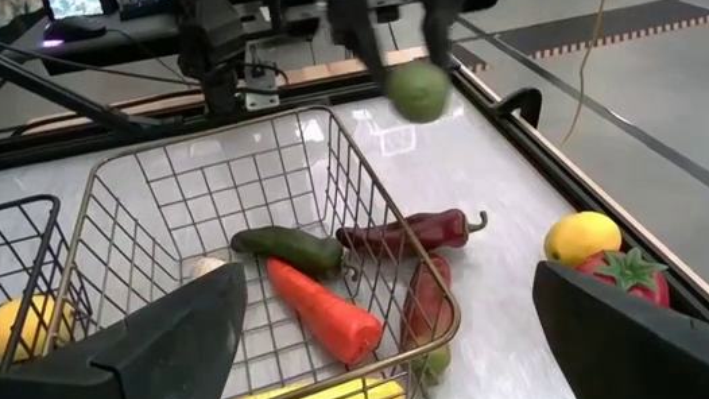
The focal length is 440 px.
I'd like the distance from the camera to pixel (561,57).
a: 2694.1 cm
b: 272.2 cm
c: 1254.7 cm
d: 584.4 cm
b
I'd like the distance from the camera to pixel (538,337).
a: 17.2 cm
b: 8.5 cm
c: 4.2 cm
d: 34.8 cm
d
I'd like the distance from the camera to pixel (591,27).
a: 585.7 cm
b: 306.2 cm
b
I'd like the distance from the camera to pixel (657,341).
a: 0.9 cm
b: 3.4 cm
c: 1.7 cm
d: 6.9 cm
d
